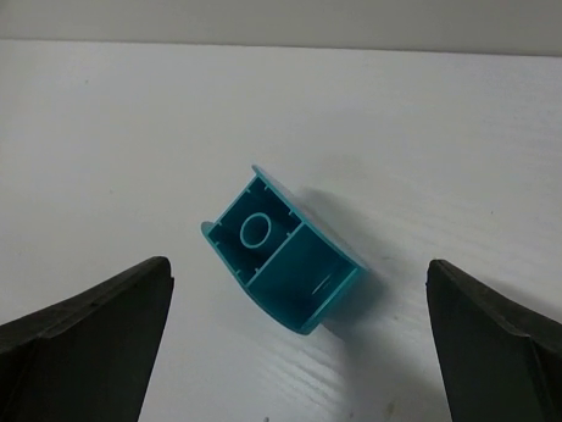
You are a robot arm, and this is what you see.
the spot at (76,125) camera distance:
35 centimeters.
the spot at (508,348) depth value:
8 centimeters.
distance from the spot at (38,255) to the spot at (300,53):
21 centimeters.
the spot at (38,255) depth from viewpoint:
31 centimeters.
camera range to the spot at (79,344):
10 centimeters.
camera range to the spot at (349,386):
17 centimeters.
